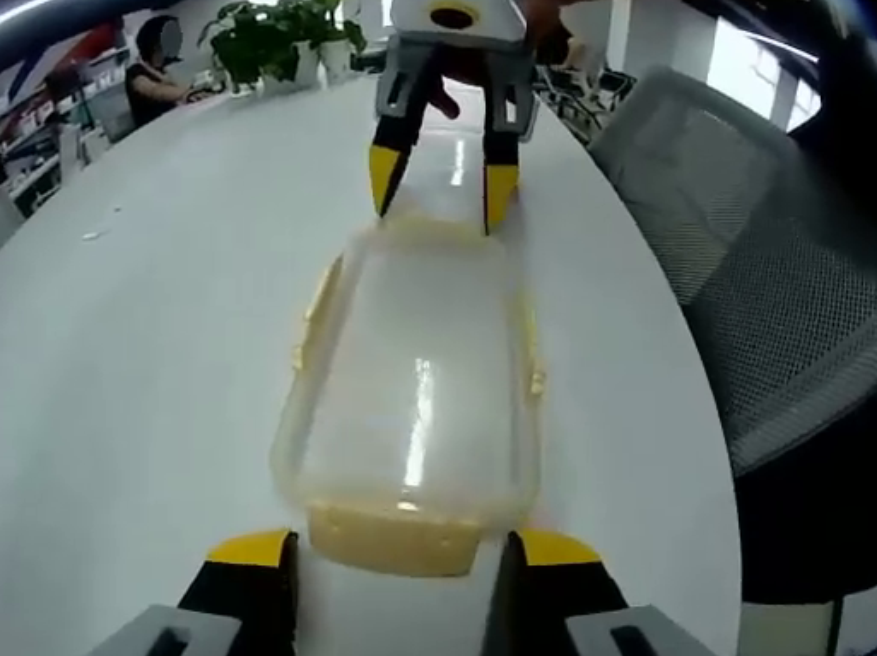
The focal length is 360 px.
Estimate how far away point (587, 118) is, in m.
2.72
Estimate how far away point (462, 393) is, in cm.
16.8
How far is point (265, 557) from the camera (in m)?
0.08
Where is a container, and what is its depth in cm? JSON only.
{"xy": [406, 450], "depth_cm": 15.1}
